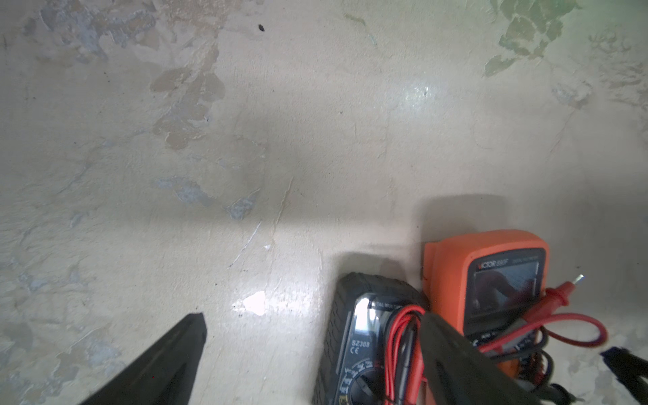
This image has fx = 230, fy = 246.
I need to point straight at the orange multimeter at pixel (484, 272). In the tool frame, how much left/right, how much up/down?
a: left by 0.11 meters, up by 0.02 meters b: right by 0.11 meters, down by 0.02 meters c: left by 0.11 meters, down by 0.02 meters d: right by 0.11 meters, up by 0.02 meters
b
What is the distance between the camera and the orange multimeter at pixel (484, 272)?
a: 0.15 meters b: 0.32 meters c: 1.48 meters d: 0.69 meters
a
